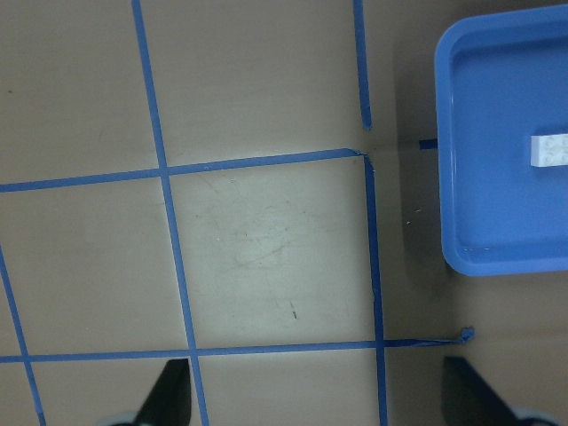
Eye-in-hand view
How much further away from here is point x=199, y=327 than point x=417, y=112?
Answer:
About 8.4 centimetres.
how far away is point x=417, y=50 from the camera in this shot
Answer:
About 43.6 centimetres.
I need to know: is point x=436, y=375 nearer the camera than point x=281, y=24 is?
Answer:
Nope.
